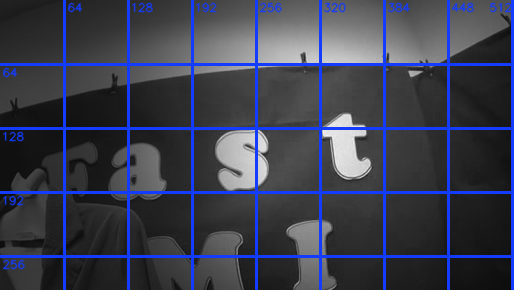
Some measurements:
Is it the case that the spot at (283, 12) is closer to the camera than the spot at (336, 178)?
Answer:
No.
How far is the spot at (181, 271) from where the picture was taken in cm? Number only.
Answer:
95.3
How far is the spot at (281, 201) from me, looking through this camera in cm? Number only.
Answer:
107.6
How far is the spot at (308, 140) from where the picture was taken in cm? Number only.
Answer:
117.1
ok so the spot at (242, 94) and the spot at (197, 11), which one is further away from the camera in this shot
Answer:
spot at (197, 11)
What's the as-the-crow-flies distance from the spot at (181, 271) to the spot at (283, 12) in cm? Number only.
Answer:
174.9
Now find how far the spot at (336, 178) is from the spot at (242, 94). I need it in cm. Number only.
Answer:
53.4
